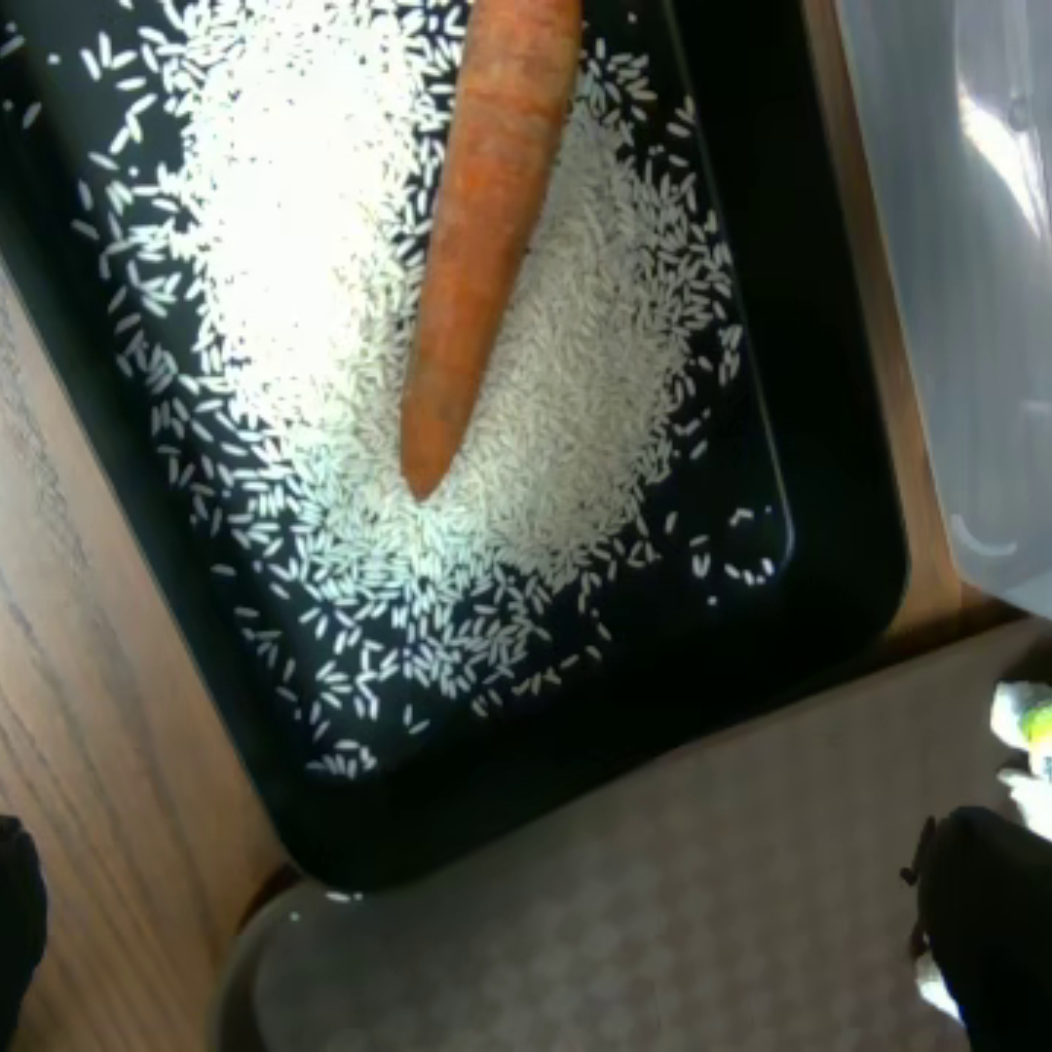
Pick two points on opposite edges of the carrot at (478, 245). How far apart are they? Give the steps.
Actual size: about 2.3 cm
Edges: (432, 236), (524, 255)
Size in the image = sqrt((524 - 432)^2 + (255 - 236)^2) = 94 px
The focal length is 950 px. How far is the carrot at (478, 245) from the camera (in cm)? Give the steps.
Depth = focal length * actual size / size in the image = 950 * 2.3 / 94 = 23.2 cm
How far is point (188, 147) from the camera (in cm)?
22.3
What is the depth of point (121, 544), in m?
0.244
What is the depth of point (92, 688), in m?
0.251
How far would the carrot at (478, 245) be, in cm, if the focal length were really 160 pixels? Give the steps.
Depth = focal length * actual size / size in the image = 160 * 2.3 / 94 = 3.9 cm
